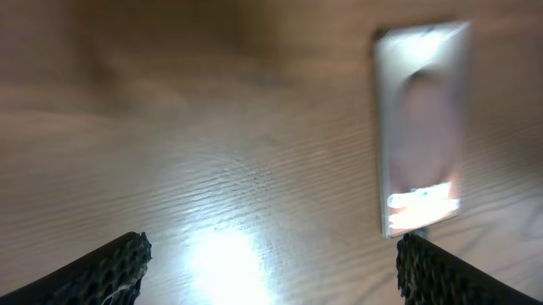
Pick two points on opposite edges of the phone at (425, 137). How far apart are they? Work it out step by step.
Physical size ≈ 16.8 cm
Edges: (420, 25), (430, 224)
Apparent size = √((430 - 420)² + (224 - 25)²) = 199 px
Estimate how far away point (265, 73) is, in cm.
17.1
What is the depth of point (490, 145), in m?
0.253
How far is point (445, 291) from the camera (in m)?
0.075
